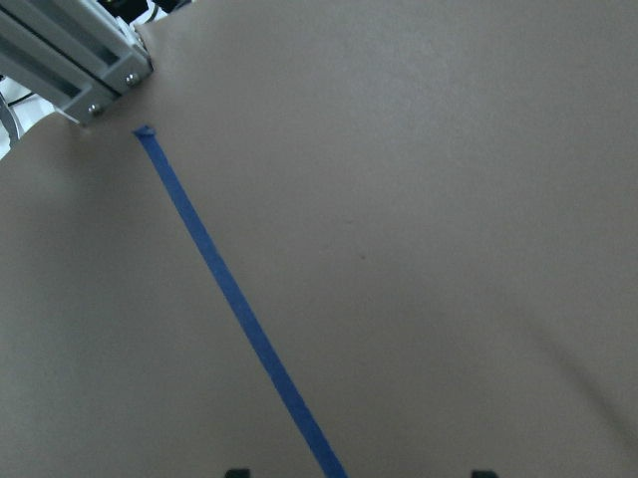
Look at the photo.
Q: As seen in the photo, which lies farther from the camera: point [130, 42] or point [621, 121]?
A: It would be point [130, 42].
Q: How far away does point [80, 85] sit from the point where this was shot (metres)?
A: Its depth is about 0.289 m.
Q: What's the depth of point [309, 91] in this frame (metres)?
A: It's about 0.281 m away.
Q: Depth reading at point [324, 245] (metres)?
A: It's about 0.257 m away.
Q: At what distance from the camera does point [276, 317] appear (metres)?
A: I'd say 0.255 m.
